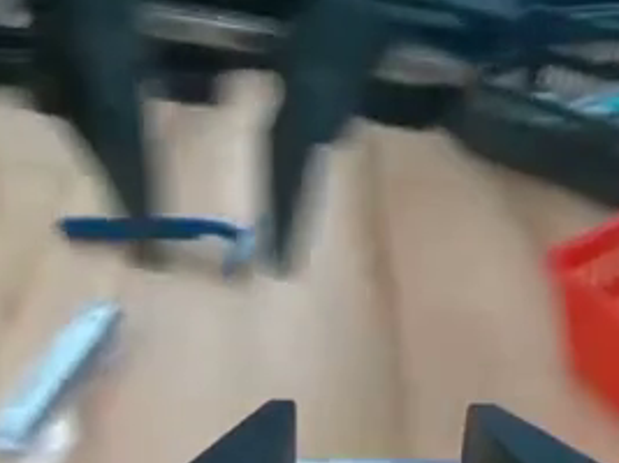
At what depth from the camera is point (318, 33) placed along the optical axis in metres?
0.209

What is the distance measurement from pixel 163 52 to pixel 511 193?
239 mm

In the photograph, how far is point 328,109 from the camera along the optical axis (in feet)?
0.671

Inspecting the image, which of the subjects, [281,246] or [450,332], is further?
[450,332]

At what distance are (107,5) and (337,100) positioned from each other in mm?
63

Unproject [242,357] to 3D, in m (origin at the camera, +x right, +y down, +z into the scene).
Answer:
(-0.030, 0.056, 0.327)

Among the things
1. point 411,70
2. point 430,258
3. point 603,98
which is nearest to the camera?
point 411,70

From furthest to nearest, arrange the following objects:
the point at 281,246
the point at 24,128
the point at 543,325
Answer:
the point at 24,128 → the point at 543,325 → the point at 281,246

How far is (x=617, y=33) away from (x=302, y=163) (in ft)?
1.121

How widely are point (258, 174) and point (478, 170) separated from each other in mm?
128

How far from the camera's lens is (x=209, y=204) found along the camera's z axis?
429mm

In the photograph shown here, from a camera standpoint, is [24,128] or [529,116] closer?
[529,116]

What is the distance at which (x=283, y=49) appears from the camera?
8.86 inches

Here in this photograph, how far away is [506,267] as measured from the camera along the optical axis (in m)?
0.363

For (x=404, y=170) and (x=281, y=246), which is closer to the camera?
(x=281, y=246)

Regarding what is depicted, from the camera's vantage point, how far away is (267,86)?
547 millimetres

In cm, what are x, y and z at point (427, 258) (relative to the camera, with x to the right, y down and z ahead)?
(5.9, 1.4, 37.3)

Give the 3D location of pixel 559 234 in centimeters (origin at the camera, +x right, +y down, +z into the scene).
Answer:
(12.7, 0.2, 38.0)

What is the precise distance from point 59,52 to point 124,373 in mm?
165

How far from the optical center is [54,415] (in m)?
0.309

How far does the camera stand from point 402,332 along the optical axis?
0.331 m

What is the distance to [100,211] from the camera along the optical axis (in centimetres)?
43.1
